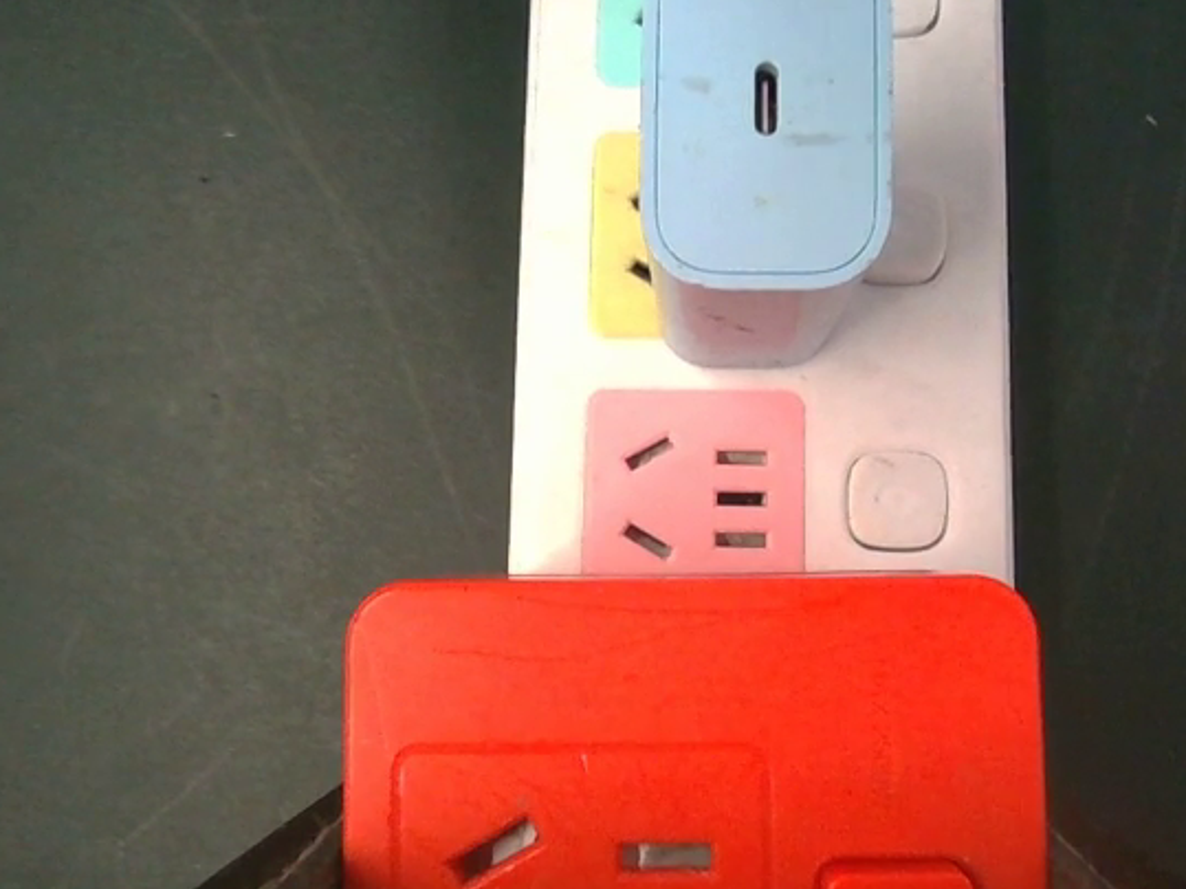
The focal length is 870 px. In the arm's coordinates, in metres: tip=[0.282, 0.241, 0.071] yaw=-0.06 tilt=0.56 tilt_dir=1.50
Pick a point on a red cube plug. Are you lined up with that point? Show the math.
Red cube plug: pixel (698, 795)
Going straight down, the gripper lands at: (691, 810)
Gap right in the image ≈ 0.000 m
Gap up in the image ≈ 0.008 m
Image right, in the arm's axes = (cos(yaw), sin(yaw)) = (cos(-0.06), sin(-0.06)) = (0.998, -0.060)
Image up, in the arm's axes = (-sin(yaw), cos(yaw)) = (0.060, 0.998)
Move = gap right * image right + gap up * image up = 0.000 * (0.998, -0.060) + 0.008 * (0.060, 0.998) = (0.000, 0.008) m
Goal = tip + move = (0.282, 0.241) + (0.000, 0.008) = (0.282, 0.249) m
Length of the move = sqrt(0.000^2 + 0.008^2) = 0.008 m
Lined up (within 0.02 m)? 0.008 < 0.02, so yes
